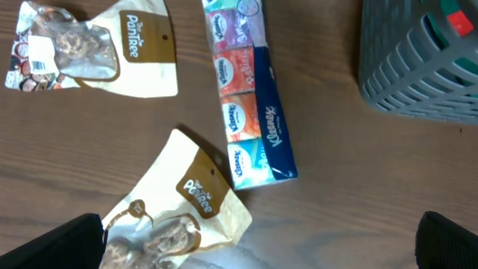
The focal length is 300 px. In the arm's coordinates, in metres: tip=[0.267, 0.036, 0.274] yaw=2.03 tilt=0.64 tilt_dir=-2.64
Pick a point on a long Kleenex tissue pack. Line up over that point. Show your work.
Long Kleenex tissue pack: at (260, 150)
Going straight down, the gripper lands at: (248, 194)
Gap right in the picture ≈ 0.014 m
Gap up in the picture ≈ 0.050 m
Picture right, in the arm's axes = (cos(yaw), sin(yaw)) = (cos(2.03), sin(2.03)) = (-0.443, 0.896)
Picture up, in the arm's axes = (-sin(yaw), cos(yaw)) = (-0.896, -0.443)
Move = gap right · picture right + gap up · picture up = 0.014 · (-0.443, 0.896) + 0.050 · (-0.896, -0.443) = (-0.051, -0.010) m
Goal = tip + move = (0.267, 0.036) + (-0.051, -0.010) = (0.216, 0.026) m
Length of the move = √((-0.051)² + (-0.010)²) = 0.052 m
Lined up already (within 0.02 m)? 0.052 ≥ 0.02, so no
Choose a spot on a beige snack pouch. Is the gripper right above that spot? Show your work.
Beige snack pouch: at (109, 52)
Going straight down, the gripper lands at: (248, 194)
Gap right in the picture ≈ -0.181 m
Gap up in the picture ≈ 0.179 m
Picture right, in the arm's axes = (cos(yaw), sin(yaw)) = (cos(2.03), sin(2.03)) = (-0.443, 0.896)
Picture up, in the arm's axes = (-sin(yaw), cos(yaw)) = (-0.896, -0.443)
Move = gap right · picture right + gap up · picture up = -0.181 · (-0.443, 0.896) + 0.179 · (-0.896, -0.443) = (-0.080, -0.241) m
Goal = tip + move = (0.267, 0.036) + (-0.080, -0.241) = (0.187, -0.205) m
Length of the move = √((-0.080)² + (-0.241)²) = 0.254 m
Lined up (within 0.02 m)? 0.254 ≥ 0.02, so no
